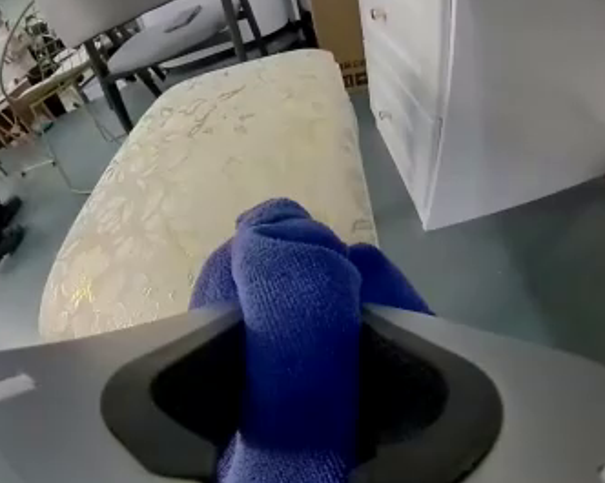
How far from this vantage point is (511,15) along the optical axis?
7.70 inches

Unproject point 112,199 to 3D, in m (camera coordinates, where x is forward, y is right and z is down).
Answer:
(0.202, -0.157, -0.027)

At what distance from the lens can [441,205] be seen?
49.4cm

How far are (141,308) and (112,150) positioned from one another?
1408 mm

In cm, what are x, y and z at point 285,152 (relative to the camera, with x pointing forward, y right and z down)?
(17.9, -1.2, -6.0)

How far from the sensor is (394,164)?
68.3 cm

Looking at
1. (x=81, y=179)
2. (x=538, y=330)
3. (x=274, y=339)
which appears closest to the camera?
(x=274, y=339)

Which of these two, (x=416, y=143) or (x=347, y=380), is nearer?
(x=347, y=380)

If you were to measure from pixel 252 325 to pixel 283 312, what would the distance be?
12mm

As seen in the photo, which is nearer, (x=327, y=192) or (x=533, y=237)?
(x=327, y=192)

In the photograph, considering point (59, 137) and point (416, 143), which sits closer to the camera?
point (416, 143)

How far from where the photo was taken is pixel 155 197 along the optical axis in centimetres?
18.6

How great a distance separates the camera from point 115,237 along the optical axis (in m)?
0.18

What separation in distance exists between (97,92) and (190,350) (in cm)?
268.8

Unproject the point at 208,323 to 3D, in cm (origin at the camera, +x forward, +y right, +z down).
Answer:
(8.5, -2.9, 2.6)

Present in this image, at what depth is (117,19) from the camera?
0.37 meters

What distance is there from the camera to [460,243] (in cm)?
54.1

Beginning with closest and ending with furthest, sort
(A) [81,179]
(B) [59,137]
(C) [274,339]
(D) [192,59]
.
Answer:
(C) [274,339] → (D) [192,59] → (A) [81,179] → (B) [59,137]

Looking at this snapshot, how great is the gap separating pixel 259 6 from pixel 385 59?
71.6 cm

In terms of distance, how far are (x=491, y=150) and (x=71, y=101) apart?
3.27 metres

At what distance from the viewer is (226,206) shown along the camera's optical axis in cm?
16.6

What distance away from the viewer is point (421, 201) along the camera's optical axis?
52.5 centimetres

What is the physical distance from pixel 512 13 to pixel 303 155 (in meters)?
0.30
